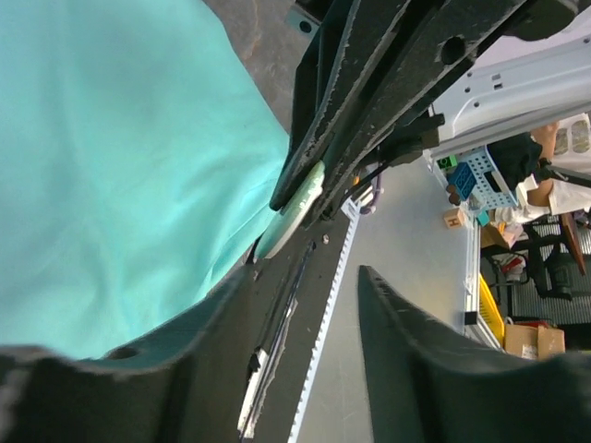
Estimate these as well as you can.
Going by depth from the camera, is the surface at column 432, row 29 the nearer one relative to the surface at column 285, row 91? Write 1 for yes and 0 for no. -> 1
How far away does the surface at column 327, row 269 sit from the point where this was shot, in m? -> 0.468 meters
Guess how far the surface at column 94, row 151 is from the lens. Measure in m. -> 0.289 meters
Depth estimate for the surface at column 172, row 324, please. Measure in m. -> 0.090 meters
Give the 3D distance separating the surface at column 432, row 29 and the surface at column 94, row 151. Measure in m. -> 0.248 meters
